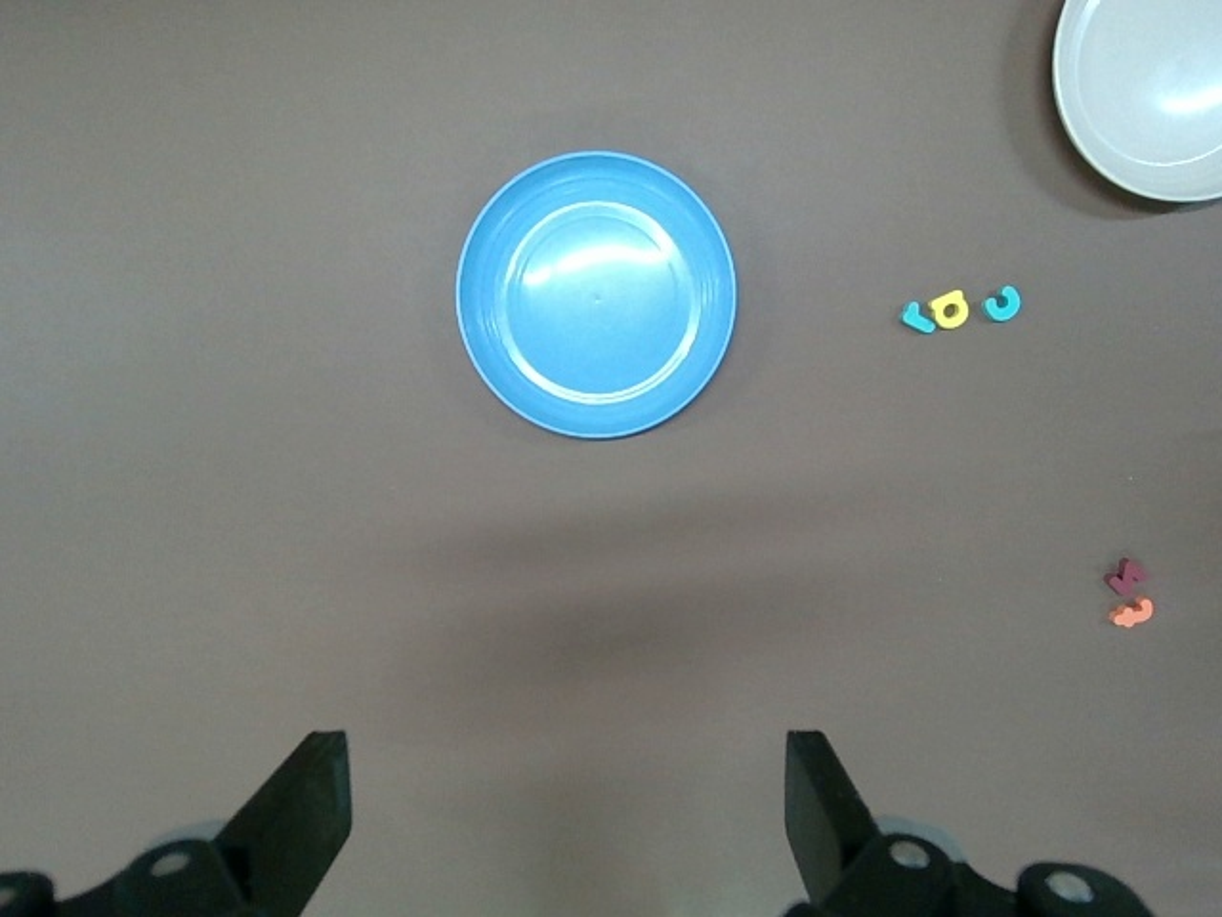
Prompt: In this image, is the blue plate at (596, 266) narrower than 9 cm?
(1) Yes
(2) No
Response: 2

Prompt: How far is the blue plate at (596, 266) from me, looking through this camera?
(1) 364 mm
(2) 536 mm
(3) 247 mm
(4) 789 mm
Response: 2

